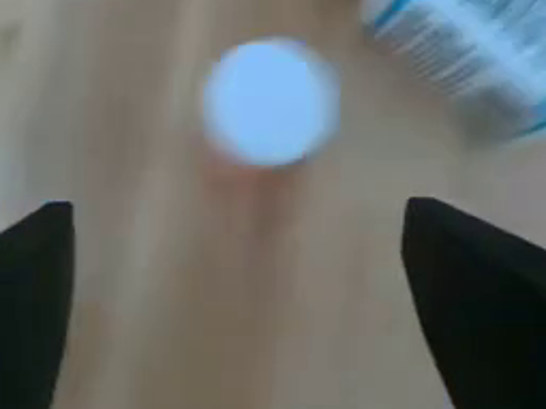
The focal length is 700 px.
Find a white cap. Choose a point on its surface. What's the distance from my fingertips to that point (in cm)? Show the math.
Where the fingertips would meet: pixel (240, 233), depth ~ 11.0 cm
White cap: pixel (270, 103), depth ~ 14.3 cm
Ahead = object depth - fingertip depth = 14.3 - 11.0 = 3.3 cm
Right of the fingertips ~ 0.9 cm
Down from the fingertips ~ -2.1 cm
Distance = sqrt(ahead**2 + right**2 + down**2) = sqrt(3.3**2 + 0.9**2 + (-2.1)**2) = 4.0 cm
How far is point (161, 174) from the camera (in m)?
0.200
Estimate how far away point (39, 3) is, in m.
0.211
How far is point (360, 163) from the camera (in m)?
0.203
